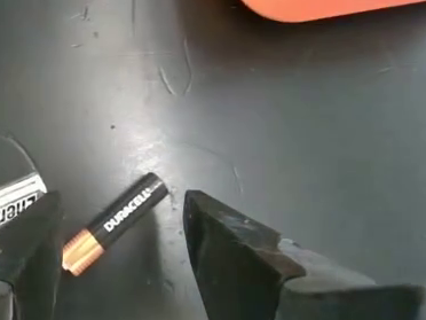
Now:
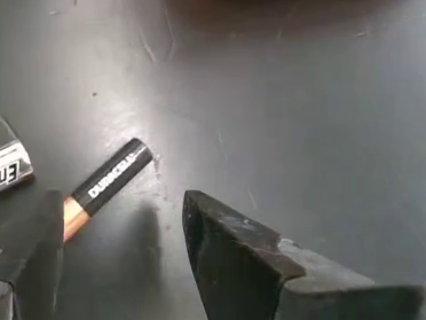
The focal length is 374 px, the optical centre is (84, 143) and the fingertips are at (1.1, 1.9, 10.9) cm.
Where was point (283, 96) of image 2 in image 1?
[302, 131]
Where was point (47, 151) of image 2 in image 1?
[64, 183]
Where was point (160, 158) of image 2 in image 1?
[176, 192]
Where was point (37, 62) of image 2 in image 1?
[57, 94]
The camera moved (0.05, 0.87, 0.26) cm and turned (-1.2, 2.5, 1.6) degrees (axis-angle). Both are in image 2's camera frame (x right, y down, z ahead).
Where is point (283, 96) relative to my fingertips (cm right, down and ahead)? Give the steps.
Same point in image 1: (302, 131)
Lens distortion: small
Corrected for the turn = (302, 131) rotated by (1.2, -2.5, -1.6) degrees = (280, 118)
Disparity in y = 118 - 96 = 22 px
Pixels from centre = 118 - 143 = -25 px
Depth = (focal length * move down - pixels from centre * move ahead) / disparity = (374 * 0.87 - (-25) * 0.26) / 22 = (325.38 - (-6.5)) / 22 = 331.88 / 22 = 15.1 cm
Right of the camera = (x - centre x) * depth / focal length = (283 - 84) * 15.1 / 374 = 8.0 cm
Down from the camera = (y - centre y) * depth / focal length = (96 - 143) * 15.1 / 374 = -1.9 cm
From the fingertips = (right, down, depth) - fingertips = (8.0, -1.9, 15.1) - (1.1, 1.9, 10.9) = (6.9, -3.8, 4.2) cm
Between the fingers? no
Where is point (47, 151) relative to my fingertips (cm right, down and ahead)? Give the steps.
Same point in image 1: (64, 183)
Lens distortion: small
Corrected for the turn = (64, 183) rotated by (1.2, -2.5, -1.6) degrees = (49, 176)
Disparity in y = 176 - 151 = 25 px
Pixels from centre = 176 - 143 = 33 px
Depth = (focal length * move down - pixels from centre * move ahead) / disparity = (374 * 0.87 - 33 * 0.26) / 25 = (325.38 - 8.58) / 25 = 316.8 / 25 = 12.7 cm
Right of the camera = (x - centre x) * depth / focal length = (47 - 84) * 12.7 / 374 = -1.3 cm
Down from the camera = (y - centre y) * depth / focal length = (151 - 143) * 12.7 / 374 = 0.3 cm
From the fingertips = (right, down, depth) - fingertips = (-1.3, 0.3, 12.7) - (1.1, 1.9, 10.9) = (-2.4, -1.6, 1.8) cm
Between the fingers? no
